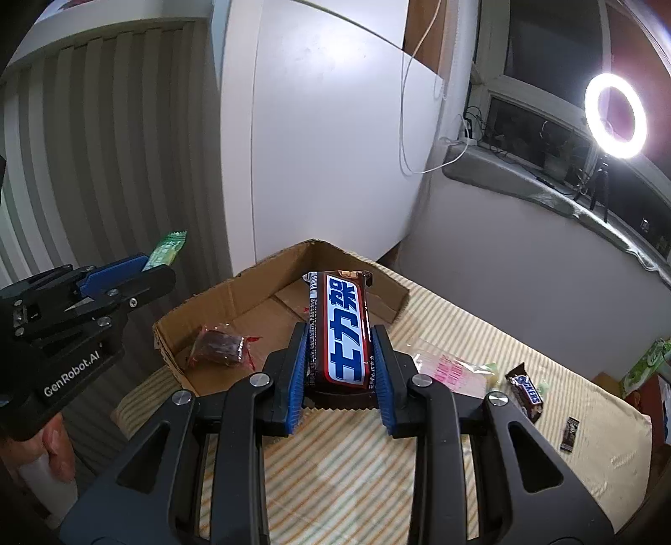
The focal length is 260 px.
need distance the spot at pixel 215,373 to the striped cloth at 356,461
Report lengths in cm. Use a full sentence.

A string stretched from the spot at pixel 215,373 to the striped cloth at 356,461 would measure 16.8 centimetres.

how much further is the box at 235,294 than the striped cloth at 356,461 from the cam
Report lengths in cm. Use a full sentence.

The depth of the box at 235,294 exceeds that of the striped cloth at 356,461 by 10.3 centimetres.

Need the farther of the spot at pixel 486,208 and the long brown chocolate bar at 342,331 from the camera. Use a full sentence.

Between the long brown chocolate bar at 342,331 and the spot at pixel 486,208, the one that lies farther from the camera is the spot at pixel 486,208.

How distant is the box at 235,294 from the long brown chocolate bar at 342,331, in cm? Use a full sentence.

Measured in 3D, the distance from the long brown chocolate bar at 342,331 to the box at 235,294 is 22.2 centimetres.

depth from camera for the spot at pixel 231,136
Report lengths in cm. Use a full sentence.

The spot at pixel 231,136 sits 19.7 centimetres from the camera.

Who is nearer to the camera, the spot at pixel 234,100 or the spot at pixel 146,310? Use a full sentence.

In this photo, of the spot at pixel 234,100 and the spot at pixel 146,310, the one closer to the camera is the spot at pixel 234,100.

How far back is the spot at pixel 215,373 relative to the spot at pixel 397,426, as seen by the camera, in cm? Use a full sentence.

The difference in camera distance, the spot at pixel 215,373 minus the spot at pixel 397,426, is 17.4 centimetres.

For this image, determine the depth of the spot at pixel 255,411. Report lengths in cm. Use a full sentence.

Along the camera's viewing axis, the spot at pixel 255,411 is 6.3 centimetres out.

